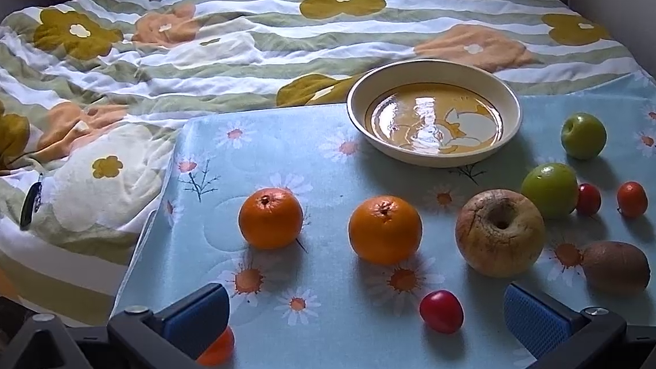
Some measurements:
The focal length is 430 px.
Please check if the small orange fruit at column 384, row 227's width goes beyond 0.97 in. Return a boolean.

true

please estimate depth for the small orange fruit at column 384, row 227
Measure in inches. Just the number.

13.1

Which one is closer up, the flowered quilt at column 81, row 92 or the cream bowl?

cream bowl

